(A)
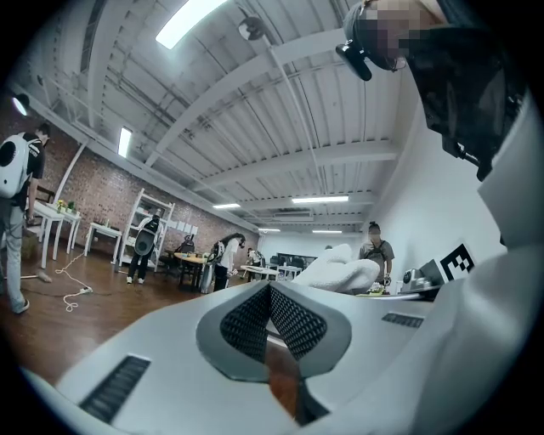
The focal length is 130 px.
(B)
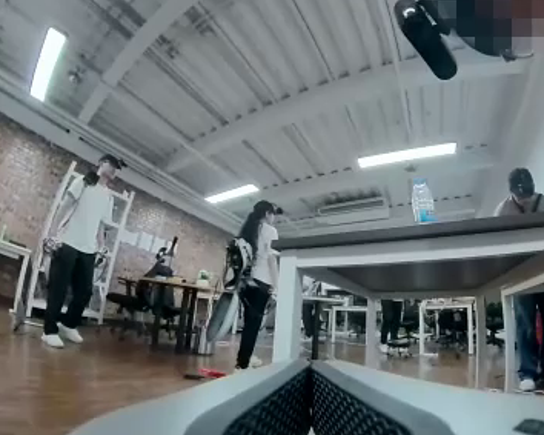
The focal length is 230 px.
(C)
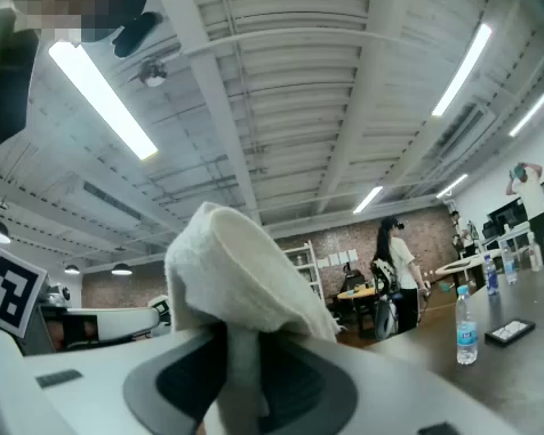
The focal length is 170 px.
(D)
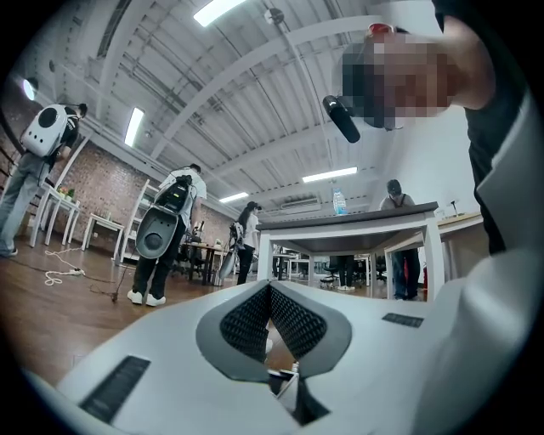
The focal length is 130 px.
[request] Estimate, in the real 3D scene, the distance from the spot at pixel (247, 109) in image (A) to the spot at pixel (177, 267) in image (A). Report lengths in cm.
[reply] 369 centimeters
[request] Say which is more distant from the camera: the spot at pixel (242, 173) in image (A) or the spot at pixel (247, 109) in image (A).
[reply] the spot at pixel (242, 173) in image (A)
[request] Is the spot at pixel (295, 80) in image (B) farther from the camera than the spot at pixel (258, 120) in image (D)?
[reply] yes
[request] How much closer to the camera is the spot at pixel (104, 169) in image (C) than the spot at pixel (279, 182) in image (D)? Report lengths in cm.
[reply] 232 centimeters
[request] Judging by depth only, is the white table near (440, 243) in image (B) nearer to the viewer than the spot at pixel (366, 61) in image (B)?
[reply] yes
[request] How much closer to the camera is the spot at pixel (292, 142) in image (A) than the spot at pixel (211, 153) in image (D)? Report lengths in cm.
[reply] 87 centimeters
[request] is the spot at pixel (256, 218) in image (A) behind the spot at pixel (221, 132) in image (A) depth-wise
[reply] yes
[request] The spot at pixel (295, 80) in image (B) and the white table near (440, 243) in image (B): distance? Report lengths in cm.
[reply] 266 centimeters
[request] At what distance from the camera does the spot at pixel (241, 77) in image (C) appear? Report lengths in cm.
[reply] 147 centimeters
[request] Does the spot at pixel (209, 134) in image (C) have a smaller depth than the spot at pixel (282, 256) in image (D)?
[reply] yes
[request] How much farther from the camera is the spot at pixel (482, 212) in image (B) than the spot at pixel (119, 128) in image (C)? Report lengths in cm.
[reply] 265 centimeters
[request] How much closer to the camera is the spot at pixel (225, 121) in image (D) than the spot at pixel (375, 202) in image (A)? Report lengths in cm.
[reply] 70 centimeters
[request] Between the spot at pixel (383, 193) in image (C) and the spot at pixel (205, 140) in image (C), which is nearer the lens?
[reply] the spot at pixel (205, 140) in image (C)
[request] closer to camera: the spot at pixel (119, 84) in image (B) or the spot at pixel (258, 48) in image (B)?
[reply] the spot at pixel (258, 48) in image (B)
